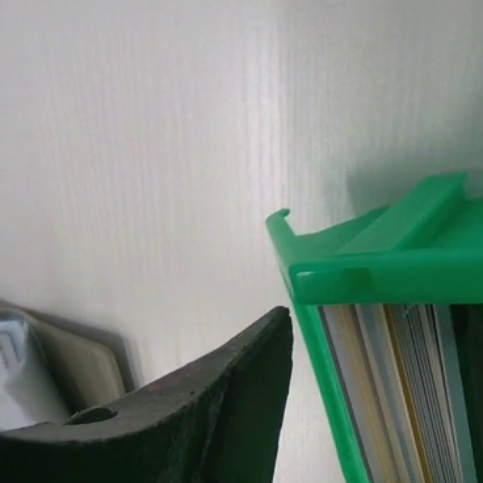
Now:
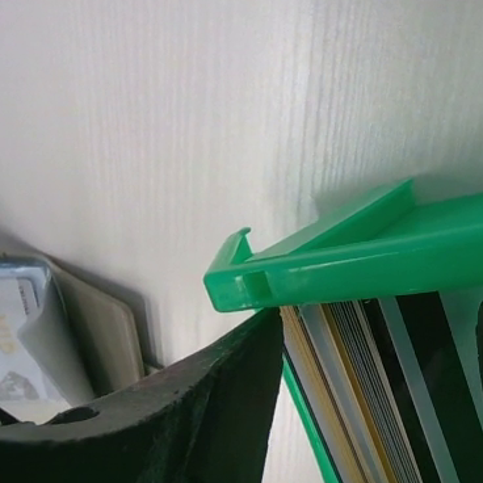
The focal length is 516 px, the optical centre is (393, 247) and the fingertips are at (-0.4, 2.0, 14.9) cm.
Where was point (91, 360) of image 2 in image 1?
[77, 406]
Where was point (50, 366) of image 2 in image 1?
[37, 416]
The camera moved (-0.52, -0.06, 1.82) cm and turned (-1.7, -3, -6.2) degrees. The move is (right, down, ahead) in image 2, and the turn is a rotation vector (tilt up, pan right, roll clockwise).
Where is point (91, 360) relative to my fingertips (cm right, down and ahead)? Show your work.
Match in image 1: (77, 406)
Lens distortion: too large to triangulate
Depth by eye ≈ 29.2 cm
Right of the camera ≈ -17.3 cm
Down from the camera ≈ 6.5 cm
Offset = (right, down, depth) - fingertips = (-17.3, 6.5, 29.2) - (-0.4, 2.0, 14.9) = (-16.9, 4.5, 14.3) cm
Between the fingers? no
